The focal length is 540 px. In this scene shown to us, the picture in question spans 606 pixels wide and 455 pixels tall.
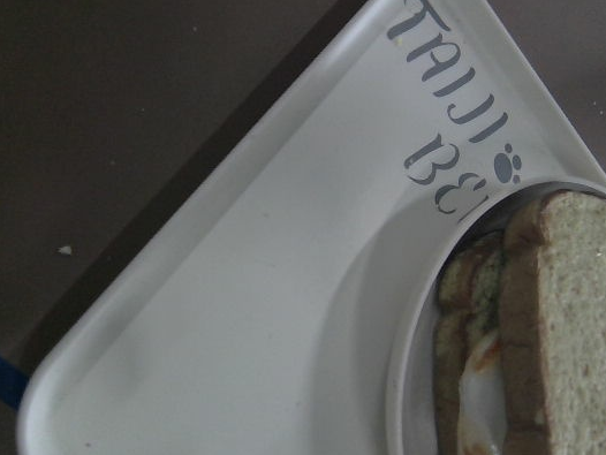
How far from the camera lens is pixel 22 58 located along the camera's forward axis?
0.171 metres

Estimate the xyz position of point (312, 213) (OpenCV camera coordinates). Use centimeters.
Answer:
(0.4, -0.6, 21.7)

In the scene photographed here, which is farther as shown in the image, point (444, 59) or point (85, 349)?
point (444, 59)

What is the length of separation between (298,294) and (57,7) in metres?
0.134

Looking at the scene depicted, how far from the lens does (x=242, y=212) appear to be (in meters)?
0.203

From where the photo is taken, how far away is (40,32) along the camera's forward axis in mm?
173

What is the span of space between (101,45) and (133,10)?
0.057ft

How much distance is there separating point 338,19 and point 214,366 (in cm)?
15.1

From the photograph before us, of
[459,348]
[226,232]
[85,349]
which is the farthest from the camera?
[459,348]

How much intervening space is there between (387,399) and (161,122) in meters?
0.147

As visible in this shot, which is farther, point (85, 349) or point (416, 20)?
point (416, 20)

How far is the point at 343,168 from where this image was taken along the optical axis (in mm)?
225

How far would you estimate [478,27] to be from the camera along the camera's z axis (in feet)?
0.851

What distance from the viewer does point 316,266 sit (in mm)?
218

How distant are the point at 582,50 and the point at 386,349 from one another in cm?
20.6

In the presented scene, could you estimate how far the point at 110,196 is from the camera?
18.2 cm

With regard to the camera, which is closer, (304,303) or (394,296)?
(304,303)

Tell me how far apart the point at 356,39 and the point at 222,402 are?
0.155 m

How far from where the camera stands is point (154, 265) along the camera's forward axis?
0.608ft

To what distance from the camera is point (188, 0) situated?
0.197m

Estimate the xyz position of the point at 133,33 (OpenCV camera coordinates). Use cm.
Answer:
(-6.0, -6.8, 18.7)

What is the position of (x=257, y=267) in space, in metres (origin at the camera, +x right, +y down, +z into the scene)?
(-0.017, 0.015, 0.206)

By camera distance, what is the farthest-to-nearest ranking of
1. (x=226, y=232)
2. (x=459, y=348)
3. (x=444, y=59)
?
(x=444, y=59)
(x=459, y=348)
(x=226, y=232)
